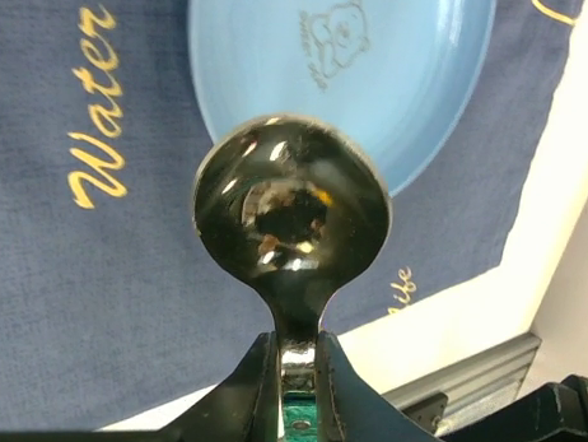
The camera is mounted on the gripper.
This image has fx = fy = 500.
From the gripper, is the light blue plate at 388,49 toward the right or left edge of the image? right
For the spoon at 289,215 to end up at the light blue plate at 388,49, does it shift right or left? right
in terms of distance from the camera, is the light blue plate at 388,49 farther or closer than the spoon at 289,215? farther
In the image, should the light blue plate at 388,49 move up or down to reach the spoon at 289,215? down
